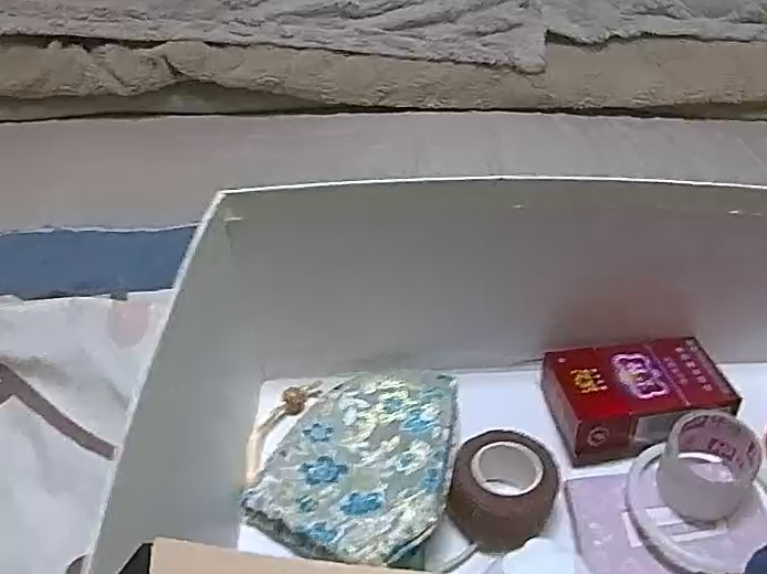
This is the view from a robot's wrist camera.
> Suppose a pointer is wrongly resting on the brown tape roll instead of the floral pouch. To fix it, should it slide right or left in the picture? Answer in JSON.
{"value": "left"}
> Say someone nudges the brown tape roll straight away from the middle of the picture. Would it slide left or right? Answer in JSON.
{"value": "right"}
